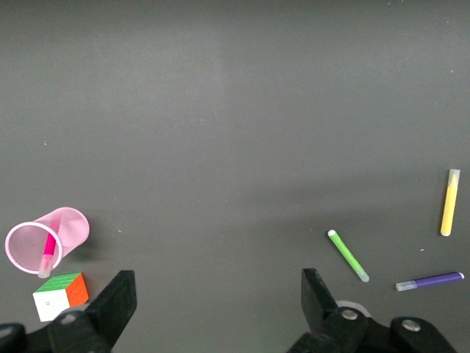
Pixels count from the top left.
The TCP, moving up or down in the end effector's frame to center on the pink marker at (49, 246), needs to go 74 mm down.
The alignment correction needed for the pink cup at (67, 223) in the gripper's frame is 293 mm left and 45 mm down.
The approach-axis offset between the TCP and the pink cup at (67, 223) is 337 mm.
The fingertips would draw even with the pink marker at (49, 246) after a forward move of 293 mm.
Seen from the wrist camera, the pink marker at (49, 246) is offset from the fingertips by 299 mm left.
